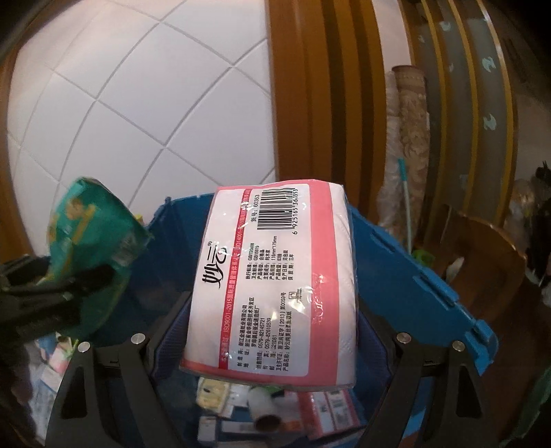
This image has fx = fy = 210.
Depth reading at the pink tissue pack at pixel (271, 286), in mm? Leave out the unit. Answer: 94
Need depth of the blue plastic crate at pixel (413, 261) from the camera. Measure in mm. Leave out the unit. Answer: 219
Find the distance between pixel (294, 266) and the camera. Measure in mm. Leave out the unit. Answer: 97
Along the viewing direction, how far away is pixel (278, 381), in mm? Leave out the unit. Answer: 72
